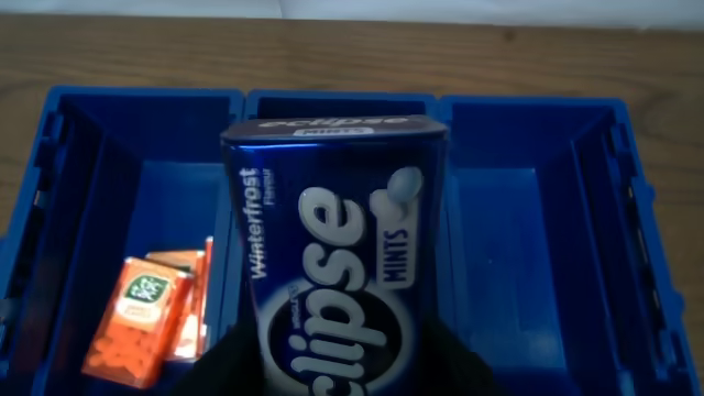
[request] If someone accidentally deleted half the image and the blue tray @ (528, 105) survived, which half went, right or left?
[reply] Left.
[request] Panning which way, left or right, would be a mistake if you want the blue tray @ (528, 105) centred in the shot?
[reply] Left.
